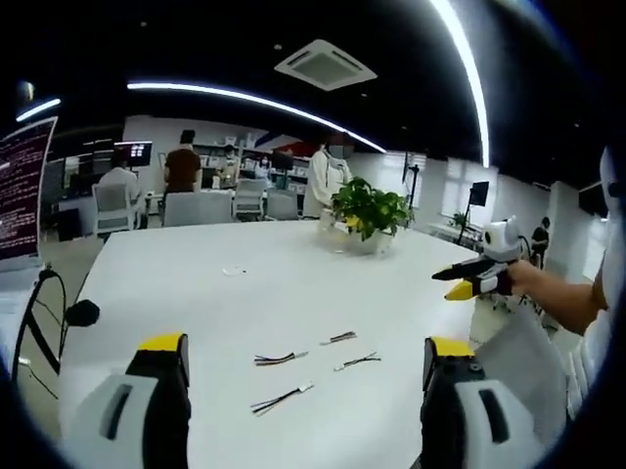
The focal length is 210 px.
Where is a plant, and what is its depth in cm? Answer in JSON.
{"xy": [368, 209], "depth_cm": 84.0}
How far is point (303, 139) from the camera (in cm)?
556.1
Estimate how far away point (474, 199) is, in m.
2.36
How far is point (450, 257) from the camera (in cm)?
109.3
